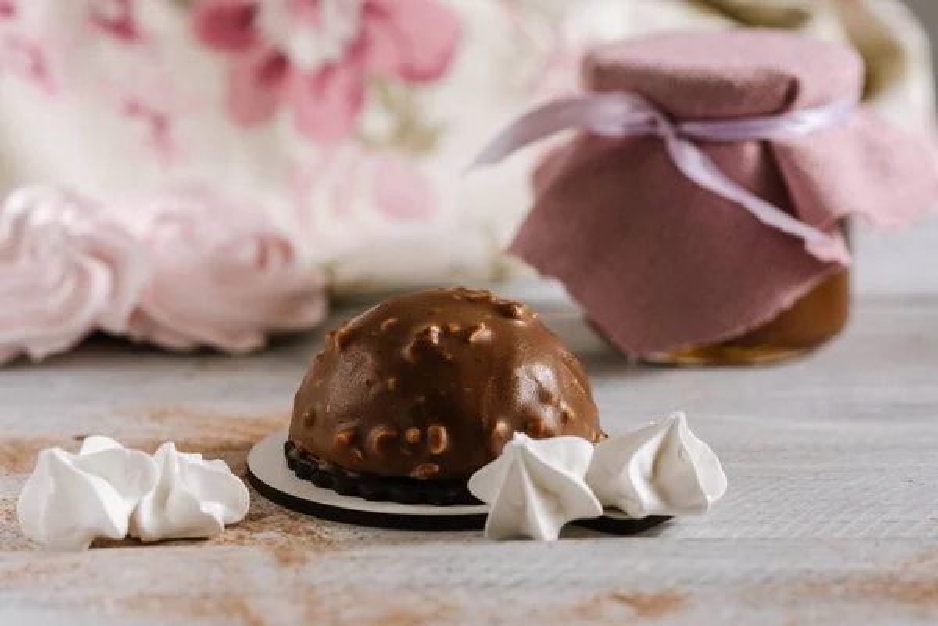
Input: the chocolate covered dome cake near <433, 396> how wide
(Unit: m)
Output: Around 0.063 m, I'd say.
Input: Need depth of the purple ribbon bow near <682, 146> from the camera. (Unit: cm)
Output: Close to 56.8 cm.
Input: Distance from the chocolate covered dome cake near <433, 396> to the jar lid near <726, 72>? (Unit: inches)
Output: I get 5.7 in.
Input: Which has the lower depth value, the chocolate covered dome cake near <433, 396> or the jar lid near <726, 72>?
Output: The chocolate covered dome cake, it seems.
